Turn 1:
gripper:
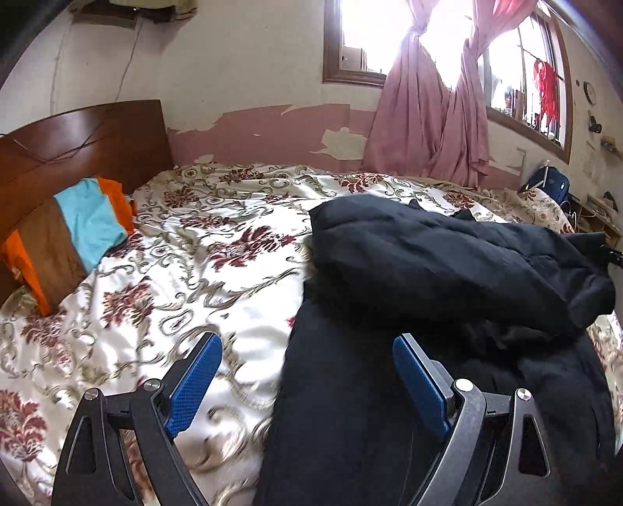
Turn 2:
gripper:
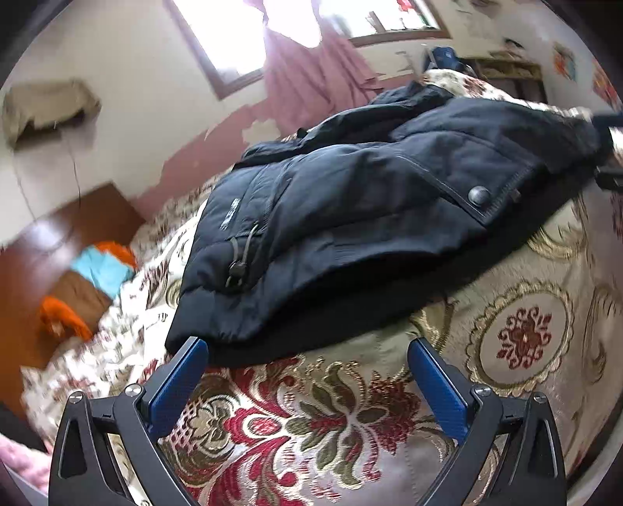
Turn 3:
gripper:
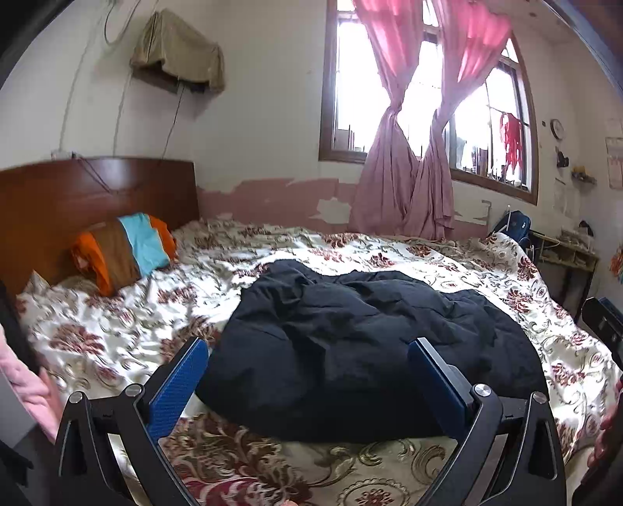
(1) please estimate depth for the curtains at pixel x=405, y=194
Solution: 1342 millimeters.
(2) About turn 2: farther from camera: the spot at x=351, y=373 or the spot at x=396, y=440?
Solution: The spot at x=351, y=373.
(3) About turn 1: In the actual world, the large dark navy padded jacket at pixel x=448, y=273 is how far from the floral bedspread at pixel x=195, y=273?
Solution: 451 millimeters.
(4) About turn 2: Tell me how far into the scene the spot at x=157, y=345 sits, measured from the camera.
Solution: 163 millimeters.
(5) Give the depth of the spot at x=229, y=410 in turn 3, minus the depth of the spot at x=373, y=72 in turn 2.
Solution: -831 millimeters.
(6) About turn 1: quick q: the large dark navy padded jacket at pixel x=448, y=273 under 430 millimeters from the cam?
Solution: Yes.
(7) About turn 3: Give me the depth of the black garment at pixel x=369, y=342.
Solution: 266 millimeters.
